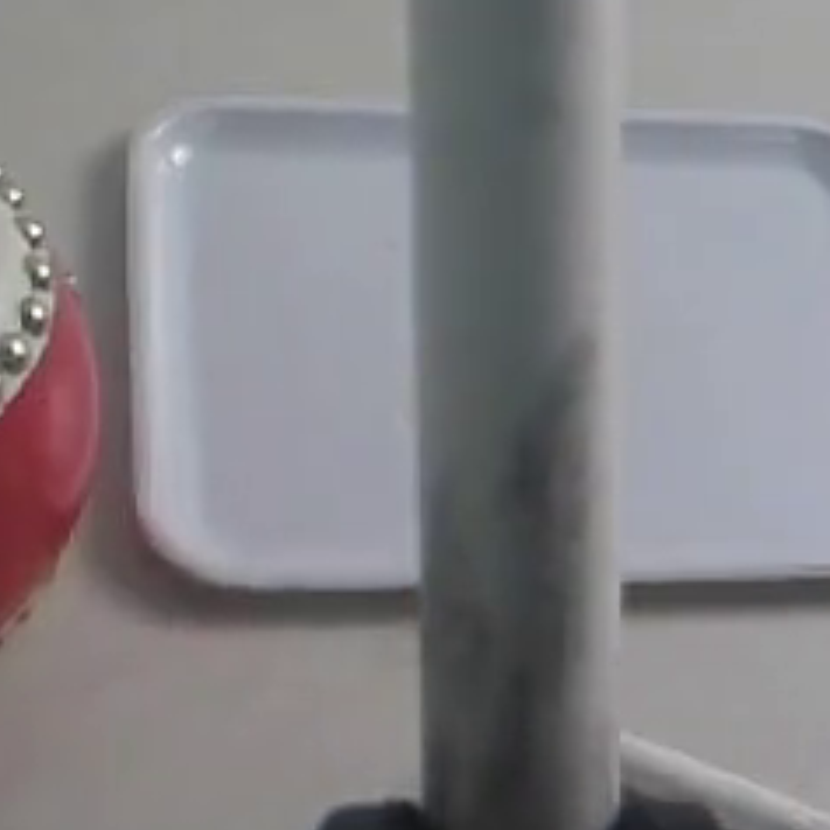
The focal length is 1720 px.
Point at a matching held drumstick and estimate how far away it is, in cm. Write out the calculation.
Position in the image: (516, 411)
Endpoints: (422, 549), (614, 549)
Size in the image = 614 - 422 = 192 px
Physical size ≈ 1.2 cm
Depth = focal length × physical size / size in the image = 1720 × 1.2 / 192 = 10.8 cm
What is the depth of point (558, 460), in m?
0.104
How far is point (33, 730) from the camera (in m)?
0.425
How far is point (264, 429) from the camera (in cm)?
48.9
